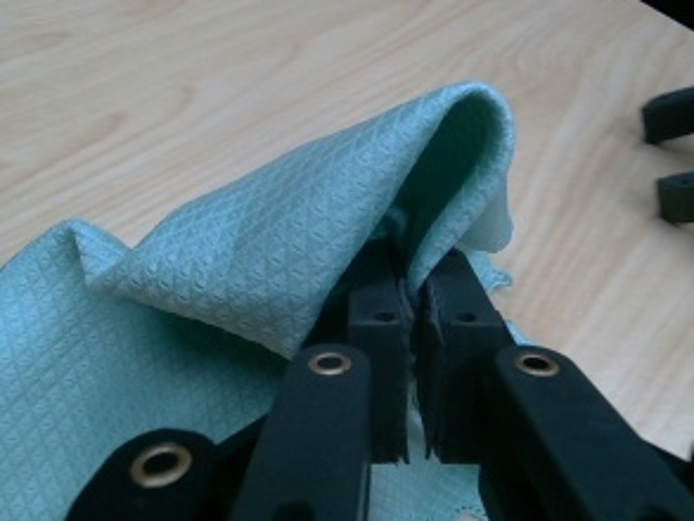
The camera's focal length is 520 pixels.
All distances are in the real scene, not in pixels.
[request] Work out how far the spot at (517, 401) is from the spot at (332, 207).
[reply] 4.3cm
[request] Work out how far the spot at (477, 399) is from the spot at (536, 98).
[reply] 23.7cm
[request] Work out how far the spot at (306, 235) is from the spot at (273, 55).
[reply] 18.7cm
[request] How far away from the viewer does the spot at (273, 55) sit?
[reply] 24.7cm
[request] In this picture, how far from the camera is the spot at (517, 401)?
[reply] 6.3cm
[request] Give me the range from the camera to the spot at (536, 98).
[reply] 27.2cm
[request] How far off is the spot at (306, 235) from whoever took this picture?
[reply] 8.8cm
